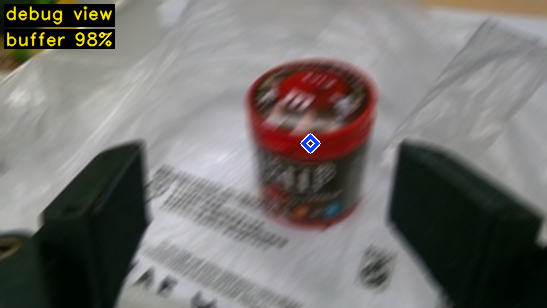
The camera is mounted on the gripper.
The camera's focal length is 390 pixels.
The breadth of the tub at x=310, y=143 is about 57 millimeters.
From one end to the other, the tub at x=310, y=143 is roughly 93 millimeters.
